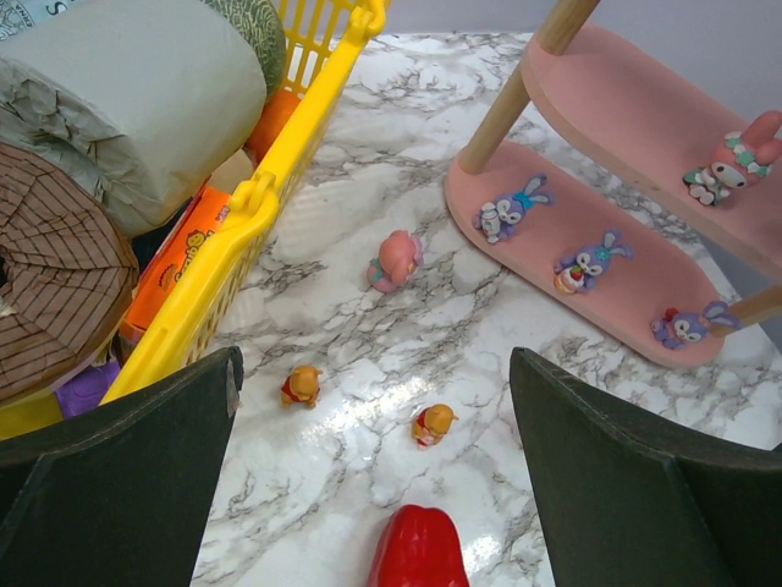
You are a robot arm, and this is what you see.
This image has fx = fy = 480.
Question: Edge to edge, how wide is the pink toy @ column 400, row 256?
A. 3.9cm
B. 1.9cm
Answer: A

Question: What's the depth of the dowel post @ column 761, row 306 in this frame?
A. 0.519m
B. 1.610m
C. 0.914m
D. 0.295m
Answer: A

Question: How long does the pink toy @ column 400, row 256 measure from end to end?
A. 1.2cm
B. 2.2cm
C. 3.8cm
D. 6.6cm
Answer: D

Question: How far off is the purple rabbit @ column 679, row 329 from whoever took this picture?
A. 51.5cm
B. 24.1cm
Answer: A

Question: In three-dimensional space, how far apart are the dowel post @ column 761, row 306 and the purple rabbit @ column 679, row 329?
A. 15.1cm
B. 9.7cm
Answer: B

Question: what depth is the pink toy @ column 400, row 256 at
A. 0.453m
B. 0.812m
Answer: A

